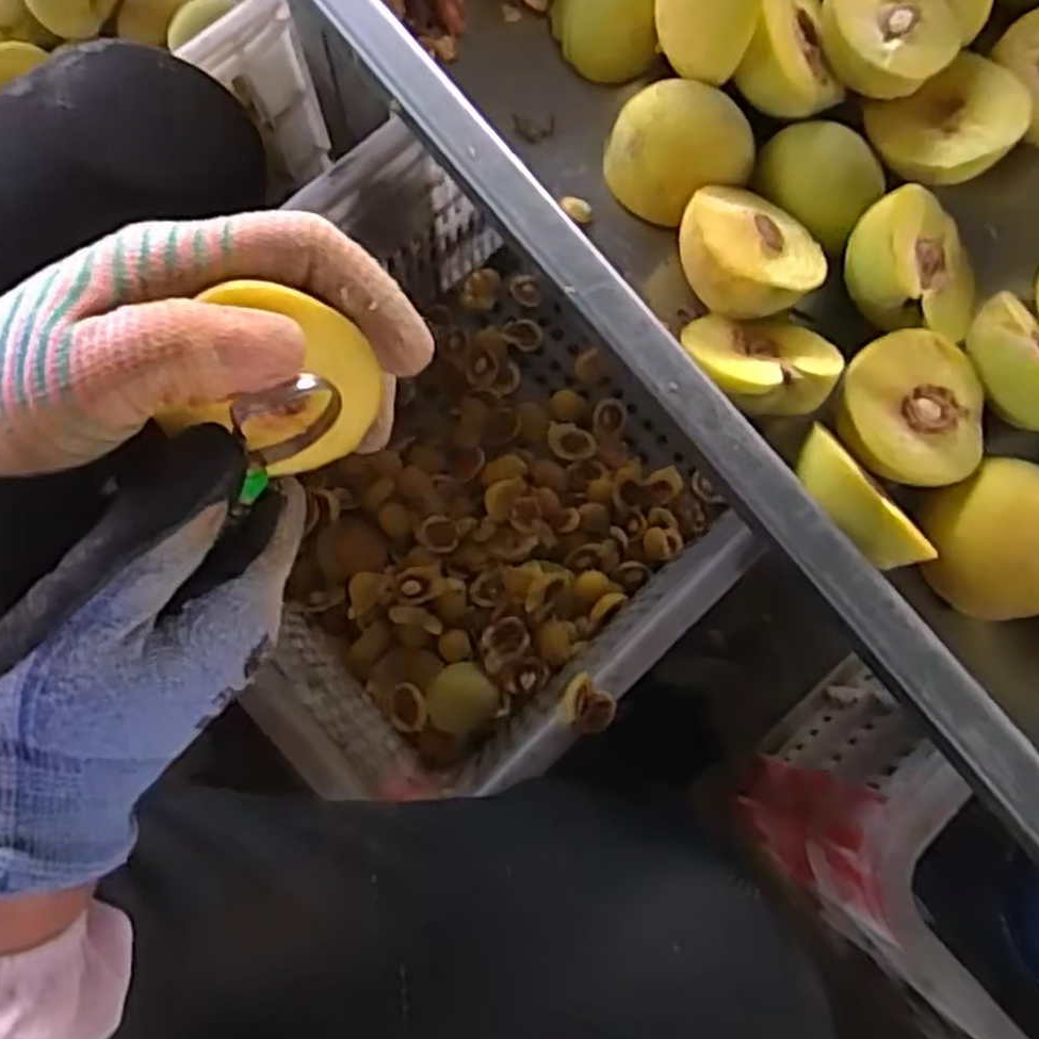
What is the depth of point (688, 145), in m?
0.36
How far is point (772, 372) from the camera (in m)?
0.32
